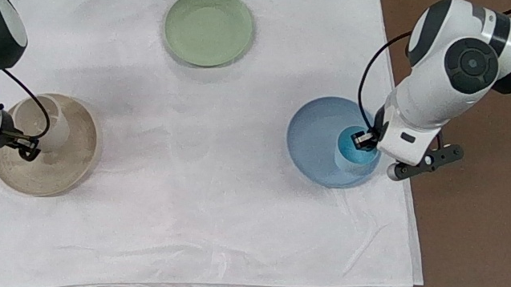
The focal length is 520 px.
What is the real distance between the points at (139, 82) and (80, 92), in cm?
13.3
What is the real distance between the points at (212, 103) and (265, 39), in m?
0.201
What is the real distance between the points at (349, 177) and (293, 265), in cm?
21.8
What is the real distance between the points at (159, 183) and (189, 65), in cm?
28.2
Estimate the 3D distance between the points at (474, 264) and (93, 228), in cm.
76.7
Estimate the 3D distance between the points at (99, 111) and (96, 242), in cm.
28.2
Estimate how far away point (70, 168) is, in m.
1.101
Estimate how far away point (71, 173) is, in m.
1.098
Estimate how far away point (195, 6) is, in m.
1.234
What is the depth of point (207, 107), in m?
1.149
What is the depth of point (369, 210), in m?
1.061
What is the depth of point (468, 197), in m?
1.078
